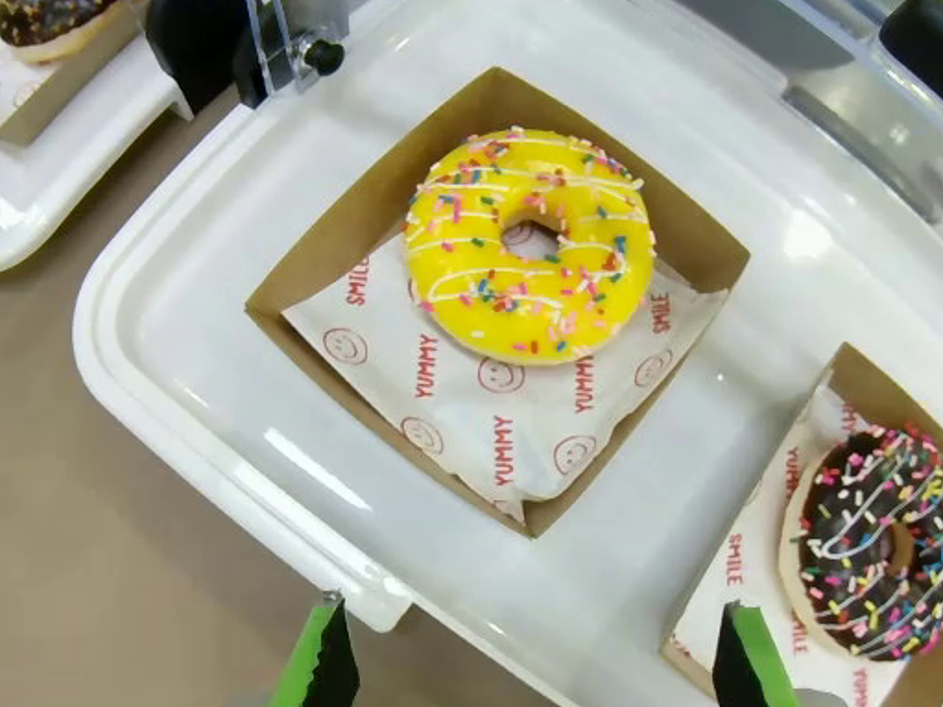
3D dist the yellow donut at (517,309) to the chocolate donut at (881,521): 0.156 m
the yellow donut at (517,309) measured width: 0.091 m
the yellow donut at (517,309) camera range: 0.226 m
